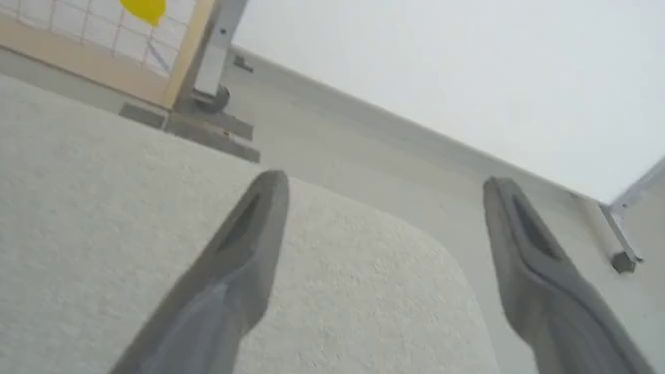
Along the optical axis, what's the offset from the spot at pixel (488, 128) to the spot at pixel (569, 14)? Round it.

-21 centimeters

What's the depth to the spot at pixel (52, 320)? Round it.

26 centimeters

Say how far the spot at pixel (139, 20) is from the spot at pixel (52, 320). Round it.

66 centimeters

